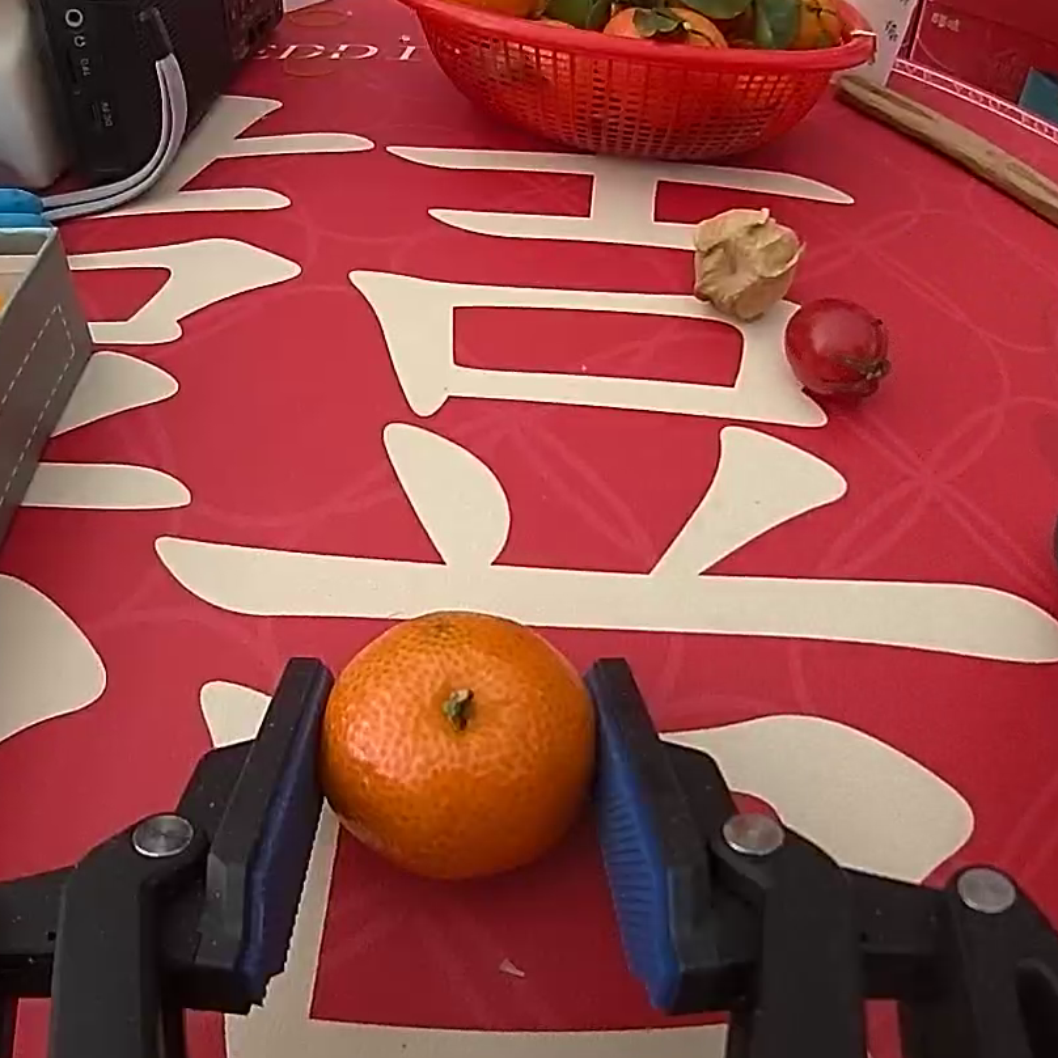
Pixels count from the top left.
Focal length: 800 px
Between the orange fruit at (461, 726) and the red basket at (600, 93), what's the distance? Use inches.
7.3 in.
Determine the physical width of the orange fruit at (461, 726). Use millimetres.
36 mm.
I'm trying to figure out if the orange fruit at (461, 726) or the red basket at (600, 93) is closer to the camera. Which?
The orange fruit.
